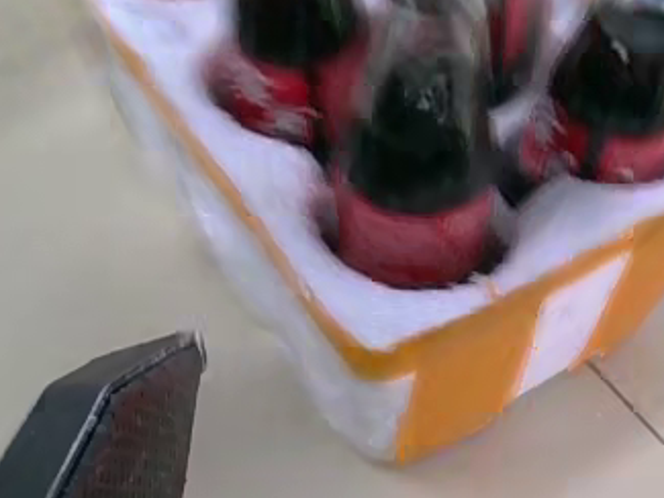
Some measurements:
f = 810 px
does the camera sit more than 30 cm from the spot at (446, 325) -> no
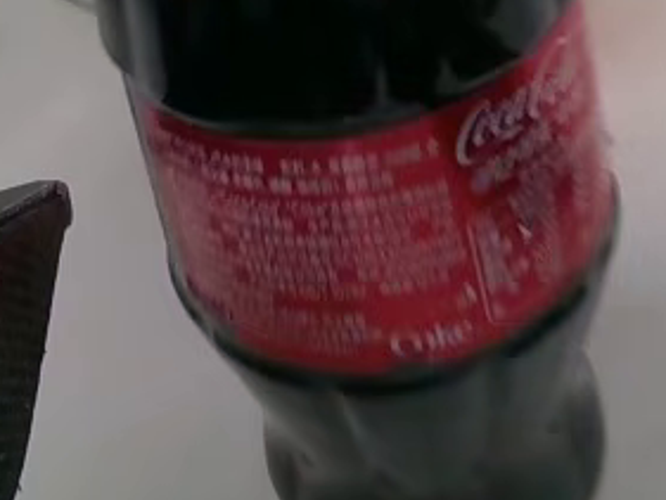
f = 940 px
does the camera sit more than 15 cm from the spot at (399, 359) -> no
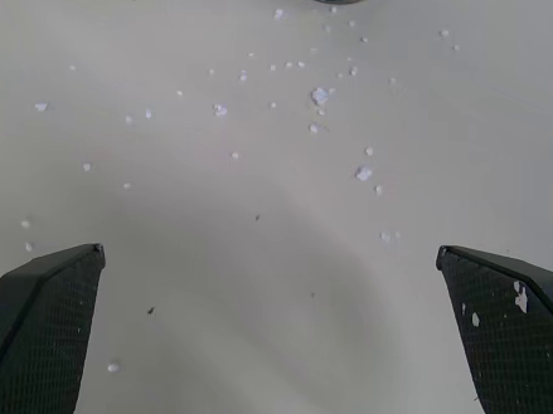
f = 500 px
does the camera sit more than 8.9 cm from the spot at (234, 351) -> yes
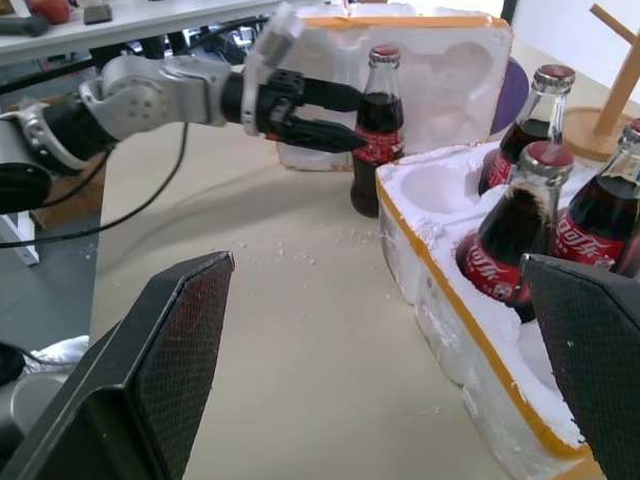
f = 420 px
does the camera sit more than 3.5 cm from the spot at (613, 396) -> yes
